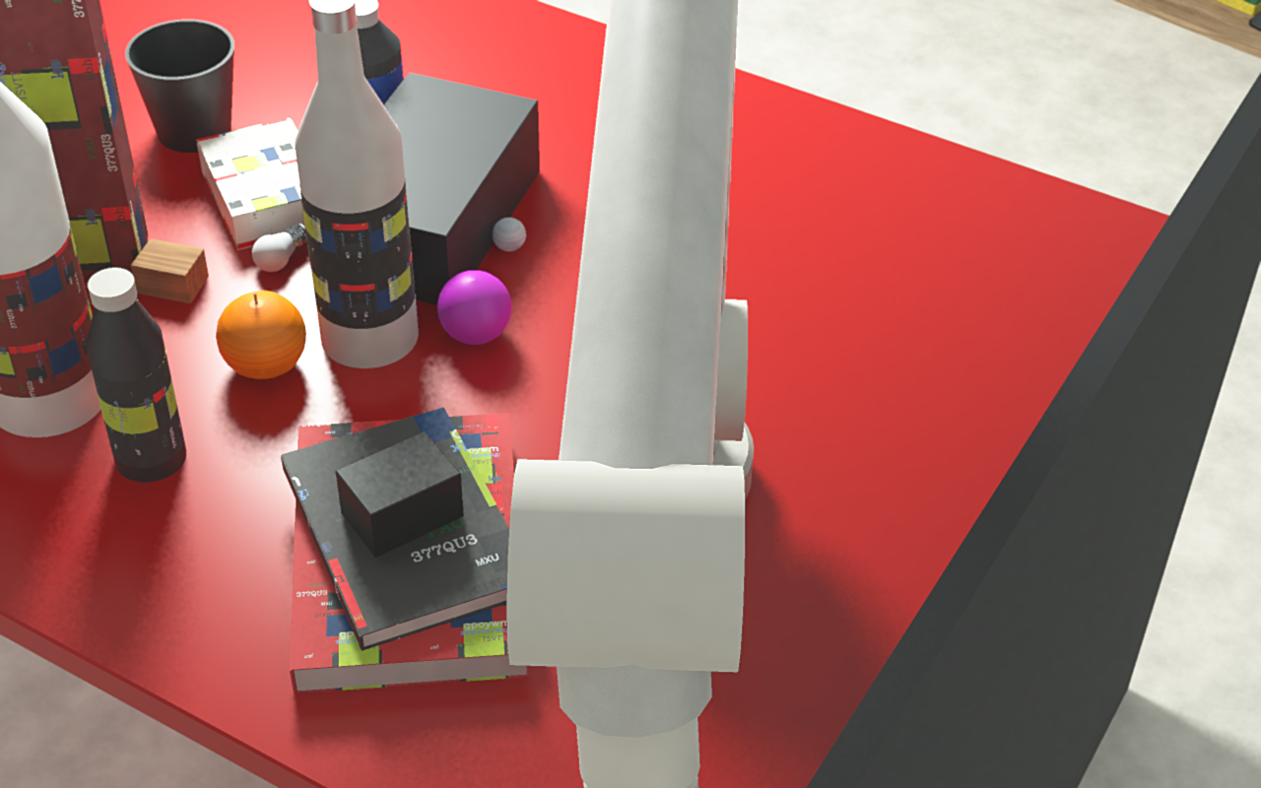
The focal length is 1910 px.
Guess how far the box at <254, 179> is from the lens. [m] 1.57 meters
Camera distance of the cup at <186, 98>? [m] 1.61 meters
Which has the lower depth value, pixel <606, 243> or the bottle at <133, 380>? pixel <606, 243>
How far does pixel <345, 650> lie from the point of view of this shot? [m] 1.23 meters
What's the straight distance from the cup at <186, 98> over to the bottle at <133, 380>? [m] 0.39 meters
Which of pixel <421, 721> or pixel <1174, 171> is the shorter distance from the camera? pixel <421, 721>
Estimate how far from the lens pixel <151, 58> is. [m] 1.65 meters
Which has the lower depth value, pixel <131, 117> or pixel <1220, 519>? pixel <131, 117>
